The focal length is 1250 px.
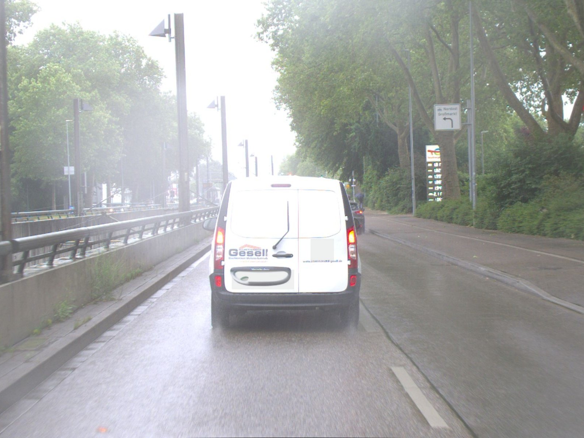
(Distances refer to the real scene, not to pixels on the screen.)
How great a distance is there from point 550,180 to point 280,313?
33109 mm

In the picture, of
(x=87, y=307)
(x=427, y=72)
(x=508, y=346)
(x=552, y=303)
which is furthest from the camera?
(x=427, y=72)

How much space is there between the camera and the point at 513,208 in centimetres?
4629

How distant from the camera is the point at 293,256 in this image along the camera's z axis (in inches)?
537

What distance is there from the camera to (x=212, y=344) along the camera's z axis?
13265 millimetres

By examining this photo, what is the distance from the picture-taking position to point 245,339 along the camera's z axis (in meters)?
13.6

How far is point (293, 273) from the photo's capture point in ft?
44.8

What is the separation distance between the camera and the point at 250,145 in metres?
13.6

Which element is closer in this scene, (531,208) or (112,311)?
(112,311)

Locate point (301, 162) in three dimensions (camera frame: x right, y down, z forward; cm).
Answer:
(11, -61, 1368)

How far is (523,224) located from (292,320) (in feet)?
97.9

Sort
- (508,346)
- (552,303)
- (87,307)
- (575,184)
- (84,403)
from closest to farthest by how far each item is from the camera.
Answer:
1. (84,403)
2. (508,346)
3. (87,307)
4. (552,303)
5. (575,184)

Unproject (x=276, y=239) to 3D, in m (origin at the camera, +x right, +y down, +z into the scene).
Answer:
(-0.17, 0.22, 13.62)

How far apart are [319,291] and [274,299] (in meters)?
0.49

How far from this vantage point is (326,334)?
45.2 ft

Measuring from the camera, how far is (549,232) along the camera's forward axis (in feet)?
127

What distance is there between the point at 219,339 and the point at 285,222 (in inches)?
57.1

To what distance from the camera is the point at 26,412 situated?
9.23 metres

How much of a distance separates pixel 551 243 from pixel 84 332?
22183 millimetres

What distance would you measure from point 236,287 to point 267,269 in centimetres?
39

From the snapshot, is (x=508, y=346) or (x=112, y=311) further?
(x=112, y=311)

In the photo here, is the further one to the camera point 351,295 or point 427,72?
point 427,72

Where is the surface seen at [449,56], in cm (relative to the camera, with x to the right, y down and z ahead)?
(977, -1007, 7780)
